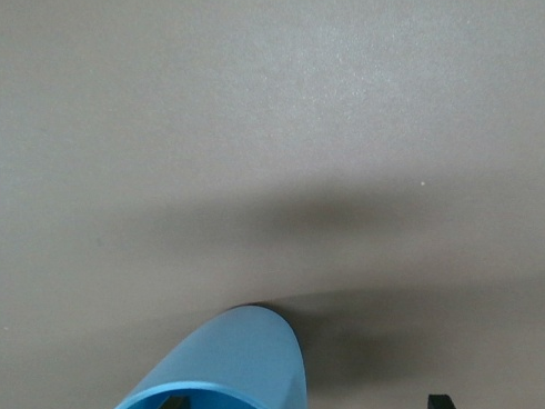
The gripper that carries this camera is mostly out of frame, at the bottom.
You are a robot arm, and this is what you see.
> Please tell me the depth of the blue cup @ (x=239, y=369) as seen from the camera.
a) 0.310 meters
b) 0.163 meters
b) 0.163 meters
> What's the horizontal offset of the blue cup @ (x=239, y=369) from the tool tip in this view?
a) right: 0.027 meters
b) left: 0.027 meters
b) left: 0.027 meters
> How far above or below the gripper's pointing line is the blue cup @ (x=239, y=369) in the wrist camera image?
Up: 0.015 meters.
